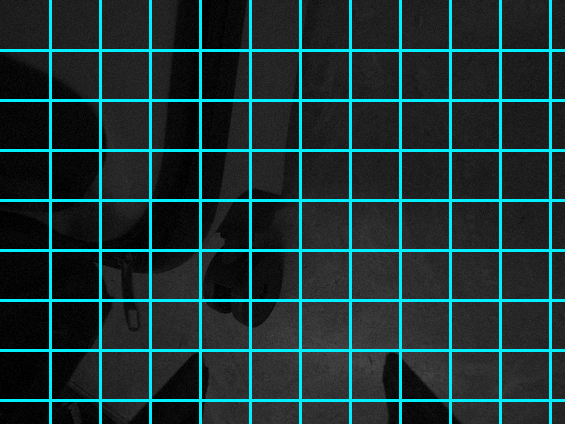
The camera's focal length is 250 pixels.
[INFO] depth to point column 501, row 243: 0.151 m
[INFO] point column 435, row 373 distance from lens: 0.166 m
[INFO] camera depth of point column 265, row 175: 0.176 m
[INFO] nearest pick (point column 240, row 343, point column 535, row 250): Point column 535, row 250
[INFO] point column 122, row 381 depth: 0.373 m
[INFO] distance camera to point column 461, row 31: 0.166 m
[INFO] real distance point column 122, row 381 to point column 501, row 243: 0.490 m
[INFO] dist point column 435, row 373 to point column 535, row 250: 0.097 m
